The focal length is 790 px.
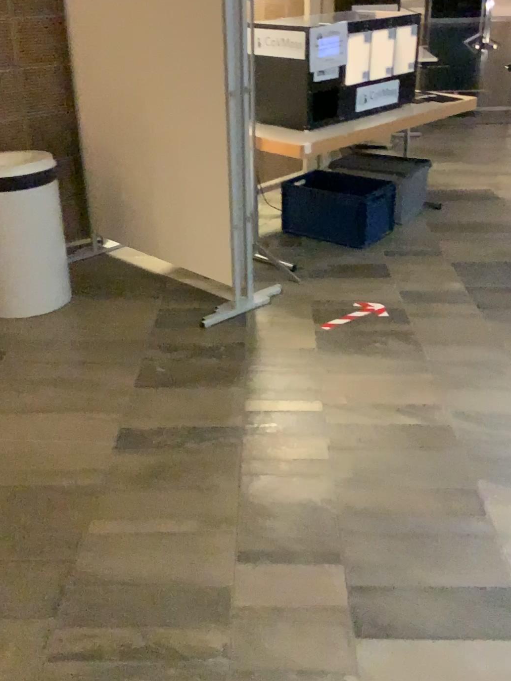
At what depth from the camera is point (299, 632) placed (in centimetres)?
203

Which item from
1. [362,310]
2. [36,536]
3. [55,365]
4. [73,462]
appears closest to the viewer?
[36,536]

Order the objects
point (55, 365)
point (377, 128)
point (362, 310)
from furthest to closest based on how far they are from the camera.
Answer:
point (377, 128) → point (362, 310) → point (55, 365)

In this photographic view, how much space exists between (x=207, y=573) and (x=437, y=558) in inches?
25.4

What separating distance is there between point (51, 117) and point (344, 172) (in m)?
1.79

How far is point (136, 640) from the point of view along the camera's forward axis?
2.02 metres

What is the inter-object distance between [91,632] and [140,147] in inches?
99.9

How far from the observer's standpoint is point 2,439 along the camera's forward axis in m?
2.85

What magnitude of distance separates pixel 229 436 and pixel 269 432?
15 centimetres

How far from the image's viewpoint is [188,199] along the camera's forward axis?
3754mm

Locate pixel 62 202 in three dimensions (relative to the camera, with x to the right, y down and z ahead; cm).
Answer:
(-111, -79, 448)

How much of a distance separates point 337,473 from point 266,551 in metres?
0.44

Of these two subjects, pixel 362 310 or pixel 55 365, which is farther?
pixel 362 310

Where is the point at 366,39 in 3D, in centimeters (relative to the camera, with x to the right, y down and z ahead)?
(62, -169, 432)

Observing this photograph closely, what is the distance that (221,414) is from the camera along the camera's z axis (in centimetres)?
299

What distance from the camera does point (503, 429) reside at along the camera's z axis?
2.85 metres

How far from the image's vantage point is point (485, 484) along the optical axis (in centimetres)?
256

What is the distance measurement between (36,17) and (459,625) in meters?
3.53

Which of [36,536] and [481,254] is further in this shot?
[481,254]

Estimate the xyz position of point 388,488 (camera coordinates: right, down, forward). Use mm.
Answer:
(425, 470, 2557)

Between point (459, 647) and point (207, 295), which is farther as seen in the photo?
point (207, 295)

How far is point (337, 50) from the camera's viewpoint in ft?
13.5

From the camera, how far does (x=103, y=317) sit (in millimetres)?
3795
